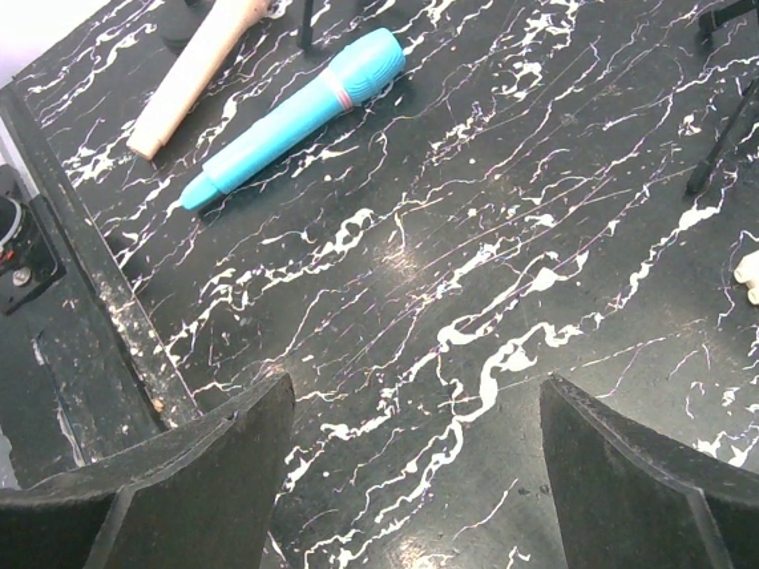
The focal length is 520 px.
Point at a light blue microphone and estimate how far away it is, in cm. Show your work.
Pixel: (360, 71)
Edge pixels: (187, 209), (397, 41)
Apparent span = sqrt((397 - 187)**2 + (209 - 41)**2) = 269 px
Real span ~ 23.5 cm
Distance = focal length * real span / apparent span = 520 * 23.5 / 269 = 45.4 cm
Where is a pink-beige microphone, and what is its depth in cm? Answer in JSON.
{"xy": [234, 13], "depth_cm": 53.2}
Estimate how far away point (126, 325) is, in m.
0.450
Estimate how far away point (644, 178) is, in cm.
37.4
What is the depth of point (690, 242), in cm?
34.7
